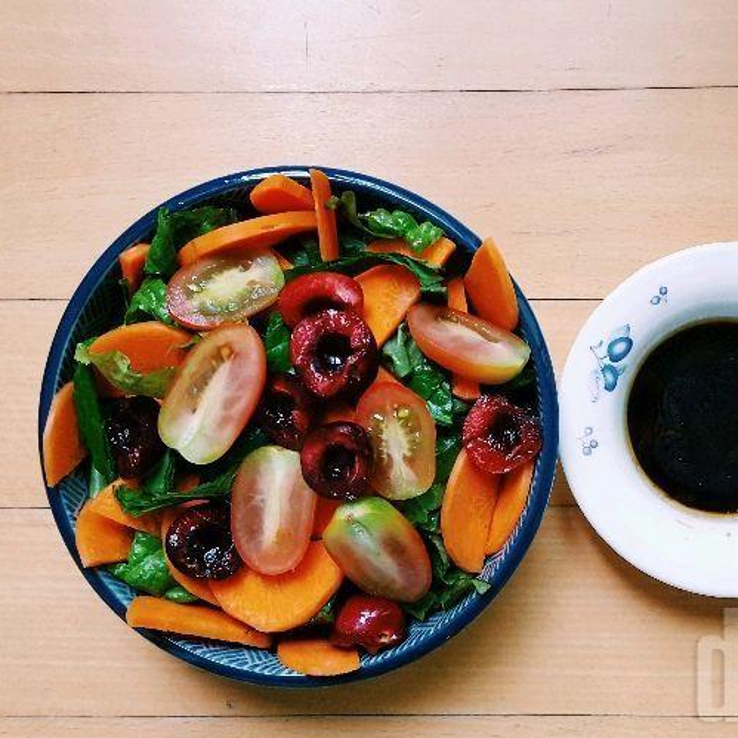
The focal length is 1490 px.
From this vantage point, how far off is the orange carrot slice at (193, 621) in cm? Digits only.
43.3
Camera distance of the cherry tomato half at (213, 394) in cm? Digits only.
41.8
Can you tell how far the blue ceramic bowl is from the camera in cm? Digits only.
43.7
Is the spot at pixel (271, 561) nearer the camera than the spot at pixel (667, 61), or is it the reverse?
spot at pixel (271, 561)
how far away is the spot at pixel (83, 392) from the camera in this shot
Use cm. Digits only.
42.3
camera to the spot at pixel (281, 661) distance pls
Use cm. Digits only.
43.9
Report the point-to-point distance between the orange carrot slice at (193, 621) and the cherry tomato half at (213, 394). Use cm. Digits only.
6.9
